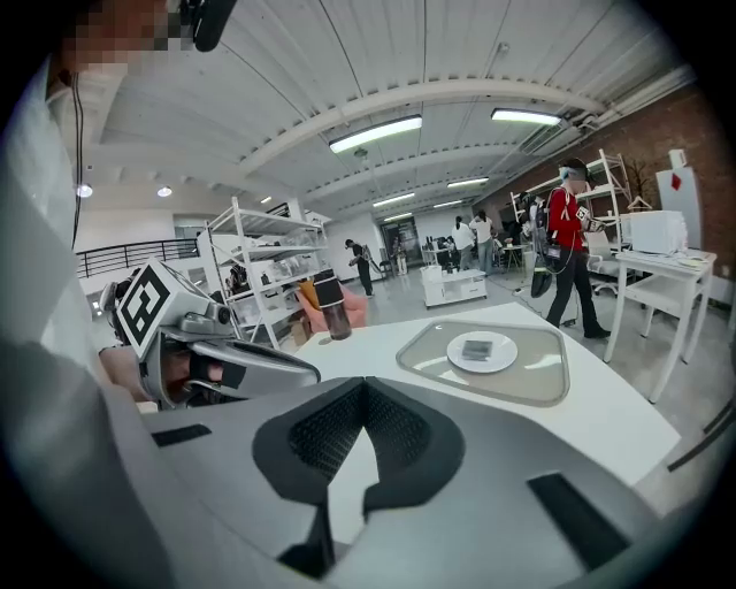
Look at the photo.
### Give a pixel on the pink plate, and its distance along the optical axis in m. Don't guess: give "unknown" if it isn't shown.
unknown

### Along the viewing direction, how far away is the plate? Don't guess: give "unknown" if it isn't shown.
0.33 m

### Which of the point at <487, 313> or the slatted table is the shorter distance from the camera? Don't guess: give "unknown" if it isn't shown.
unknown

